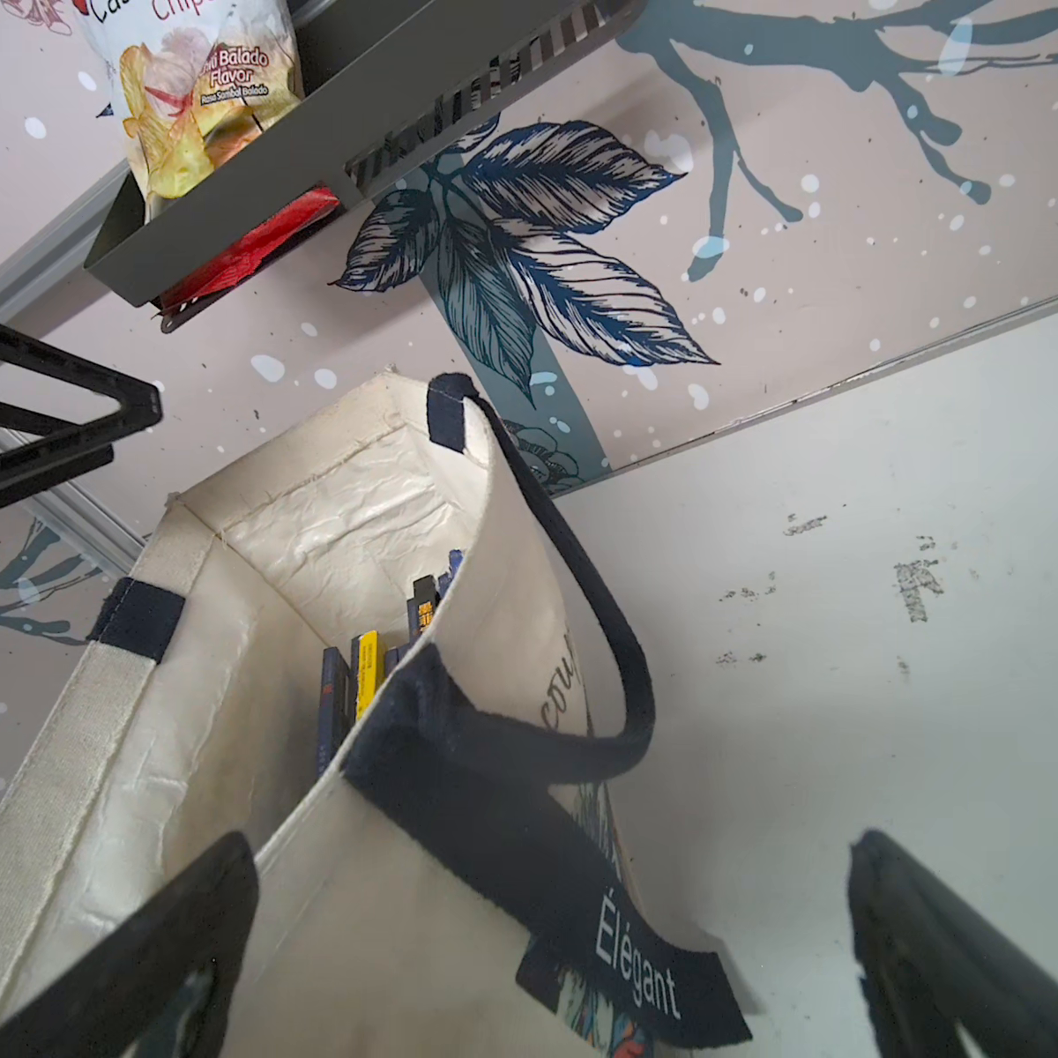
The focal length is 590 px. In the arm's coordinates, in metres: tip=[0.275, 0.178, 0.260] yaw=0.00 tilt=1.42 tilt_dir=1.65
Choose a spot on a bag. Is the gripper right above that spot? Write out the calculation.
Bag: at (449, 912)
Going straight down, the gripper lands: below the image
Offset right in the image ≈ -0.063 m
Offset up in the image ≈ 0.025 m
Image right, in the arm's axes = (cos(yaw), sin(yaw)) = (cos(0.00), sin(0.00)) = (1.000, 0.000)
Image up, in the arm's axes = (-sin(yaw), cos(yaw)) = (0.000, 1.000)
Move = offset right · image right + offset up · image up = -0.063 · (1.000, 0.000) + 0.025 · (0.000, 1.000) = (-0.063, 0.025) m
New position = tip + move = (0.275, 0.178) + (-0.063, 0.025) = (0.212, 0.203) m
Distance to move = √((-0.063)² + 0.025²) = 0.068 m
Lined up (within 0.02 m)? 0.068 ≥ 0.02, so no
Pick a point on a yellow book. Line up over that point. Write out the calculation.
Yellow book: at (367, 666)
Going straight down, the gripper lands: below the image
Offset right in the image ≈ -0.183 m
Offset up in the image ≈ 0.191 m
Image right, in the arm's axes = (cos(yaw), sin(yaw)) = (cos(0.00), sin(0.00)) = (1.000, 0.000)
Image up, in the arm's axes = (-sin(yaw), cos(yaw)) = (0.000, 1.000)
Move = offset right · image right + offset up · image up = -0.183 · (1.000, 0.000) + 0.191 · (0.000, 1.000) = (-0.183, 0.191) m
New position = tip + move = (0.275, 0.178) + (-0.183, 0.191) = (0.092, 0.369) m
Distance to move = √((-0.183)² + 0.191²) = 0.265 m
Lined up already (within 0.02 m)? 0.265 ≥ 0.02, so no
